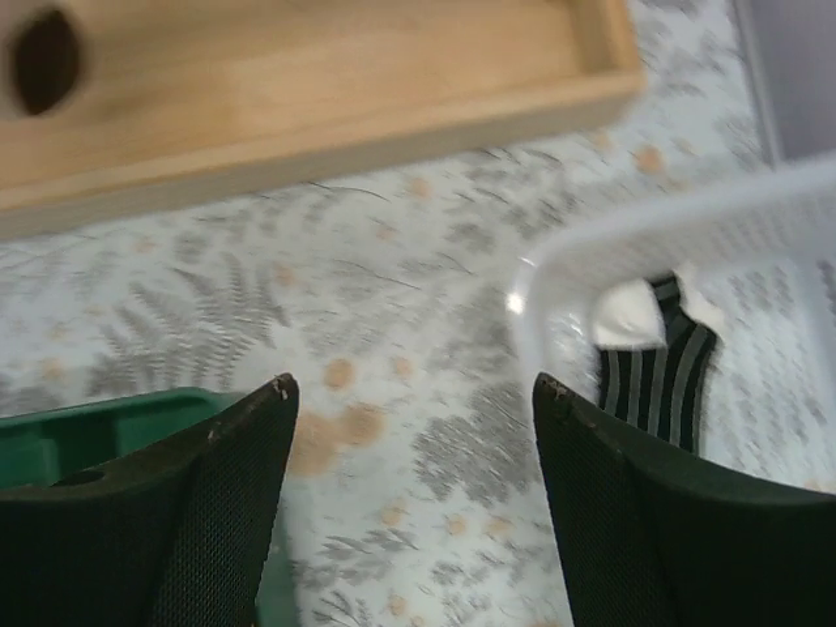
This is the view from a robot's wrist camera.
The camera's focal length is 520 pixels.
Q: Someone directly in front of the camera, looking back at it, wants to face the green tray seen at x=39, y=457. Should they turn right or left?
A: right
Q: Does moving the green tray seen at x=39, y=457 to the image centre require decreasing its x-coordinate?
A: no
